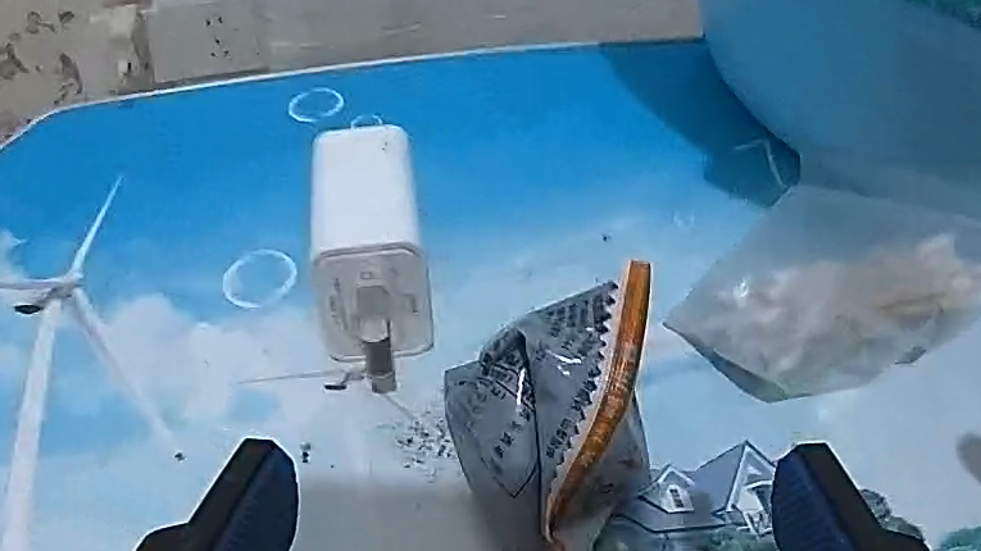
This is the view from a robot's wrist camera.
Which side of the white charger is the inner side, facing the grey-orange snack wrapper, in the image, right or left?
Right.

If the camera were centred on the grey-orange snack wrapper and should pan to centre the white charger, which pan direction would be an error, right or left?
Right.

